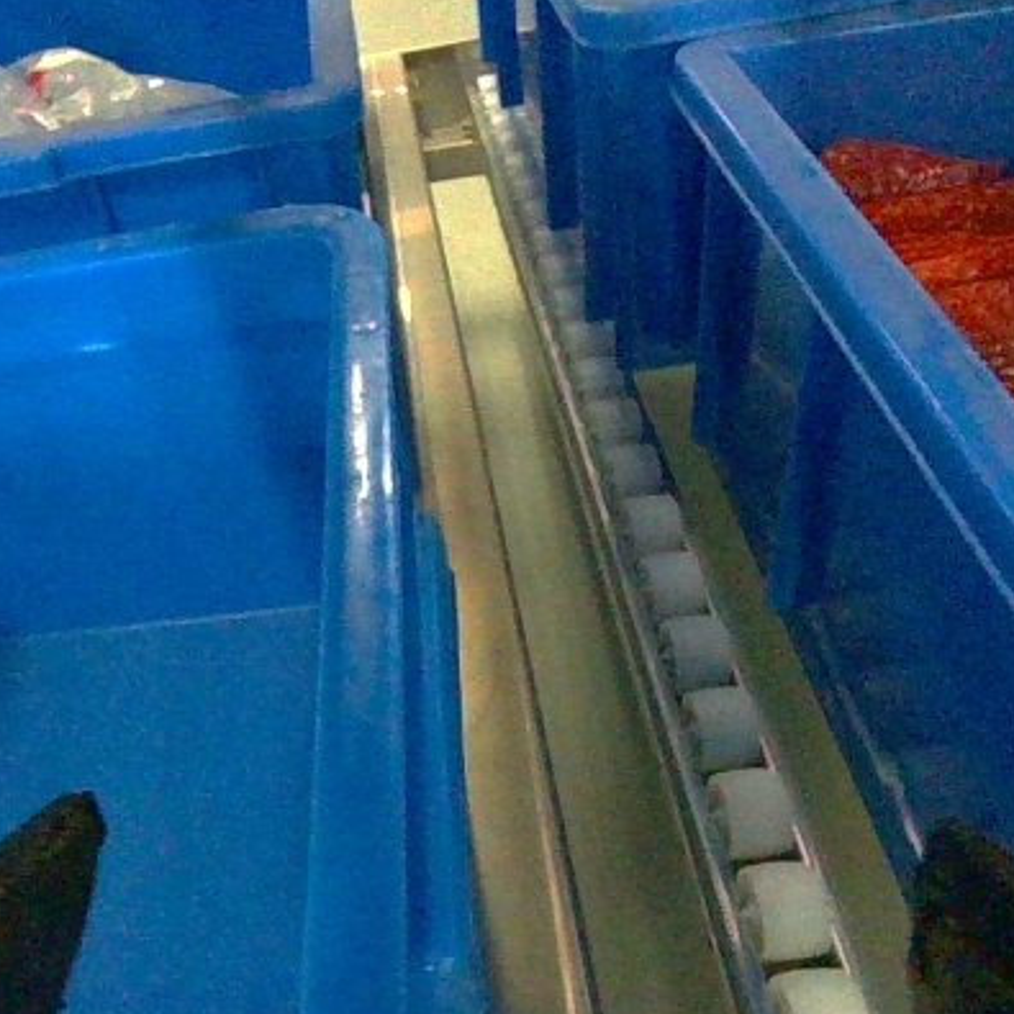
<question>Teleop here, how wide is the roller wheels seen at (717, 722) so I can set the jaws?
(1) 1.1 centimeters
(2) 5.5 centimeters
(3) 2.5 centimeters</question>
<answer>(3)</answer>
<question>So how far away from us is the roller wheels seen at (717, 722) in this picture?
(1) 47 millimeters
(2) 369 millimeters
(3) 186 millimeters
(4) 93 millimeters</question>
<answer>(2)</answer>
